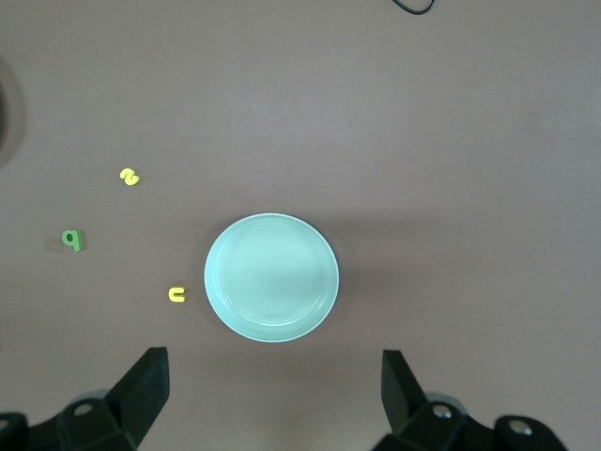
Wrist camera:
How far from the surface at (479, 184) is the surface at (322, 186), in cm? Tell me briefly. -> Around 23 centimeters.
What's the distance to the surface at (322, 186) from the camera position, in cm? Tell me briefly. -> Roughly 53 centimeters.
How far away does the surface at (192, 312) sit from the point where this was shot, in cm? Tell me briefly. -> Roughly 57 centimeters.
how far away is the surface at (100, 124) from the camera in this shot
Use cm. Answer in a sentence. -> The camera is 52 centimeters from the surface at (100, 124).
If I'm looking through this camera, how far away is the surface at (314, 36), in cm? Tell me briefly. -> About 50 centimeters.
Need depth of the surface at (479, 184) from the camera. Use cm. Tell me briefly. -> Close to 53 centimeters.
distance from camera to the surface at (215, 46), in cm? Answer in a sentence. -> That's 50 centimeters.
What's the distance from my viewpoint to the surface at (463, 269), in cm? Answer in a sentence. -> The depth is 55 centimeters.
